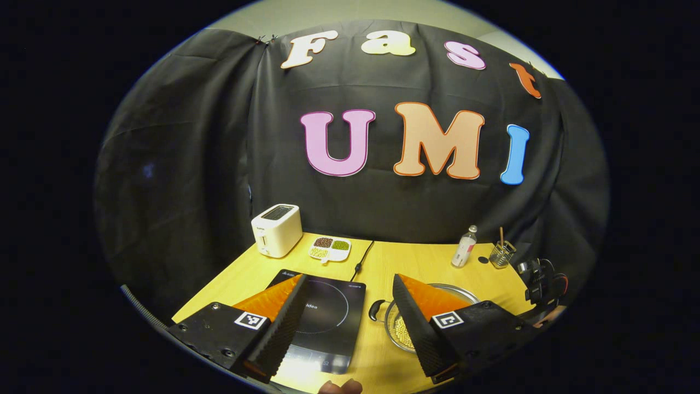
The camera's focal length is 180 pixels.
Between pixel [408, 313] and pixel [307, 135], which is further from where the shot was taken? Pixel [307, 135], by depth.
Pixel [202, 172] is how far from pixel [212, 177]? (Unit: mm) About 64 millimetres apart.
How much is the distance from pixel [464, 201] to pixel [397, 233]? (Unit: mm) 314 millimetres
What depth does the camera see pixel [202, 172] at? (Unit: mm) I'd estimate 543 millimetres.
Please compute the straight-line distance between pixel [499, 221] and pixel [408, 313]. (Unit: mm) Best guess: 757 millimetres.
Depth reading at pixel [499, 221]? (Unit: mm) The depth is 547 millimetres.
Pixel [464, 201] or pixel [397, 233], farther from camera? I'd go with pixel [397, 233].
What's the depth to pixel [212, 177]? (Unit: mm) 603 millimetres or so.
